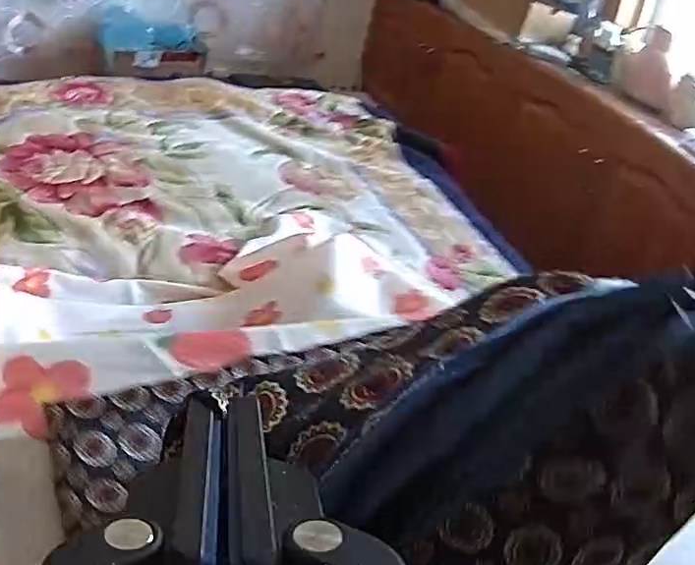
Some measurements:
Along the camera's viewing axis, the spot at x=346, y=138 is 130 cm out.
Along the camera's viewing axis, the spot at x=606, y=104 is 140 cm out.
Along the camera's viewing axis, the spot at x=144, y=282 is 74 cm out.
Along the camera's viewing axis, the spot at x=491, y=134 is 174 cm out.
Along the camera's viewing axis, the spot at x=671, y=264 is 130 cm out.
Along the camera's viewing axis, the spot at x=372, y=304 is 73 cm out.
